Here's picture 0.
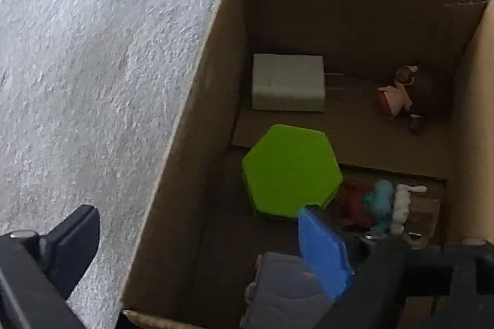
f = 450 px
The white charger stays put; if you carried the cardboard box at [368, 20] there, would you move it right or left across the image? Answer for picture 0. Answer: left
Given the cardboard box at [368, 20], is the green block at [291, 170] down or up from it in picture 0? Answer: down
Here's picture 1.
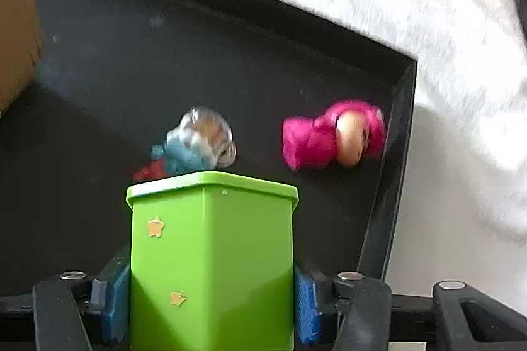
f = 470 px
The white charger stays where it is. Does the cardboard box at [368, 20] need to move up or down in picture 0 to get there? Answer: down
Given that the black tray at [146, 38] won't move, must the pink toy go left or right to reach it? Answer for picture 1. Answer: left
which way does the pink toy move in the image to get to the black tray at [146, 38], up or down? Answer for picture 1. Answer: up
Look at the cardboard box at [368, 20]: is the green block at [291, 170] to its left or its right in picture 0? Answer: left
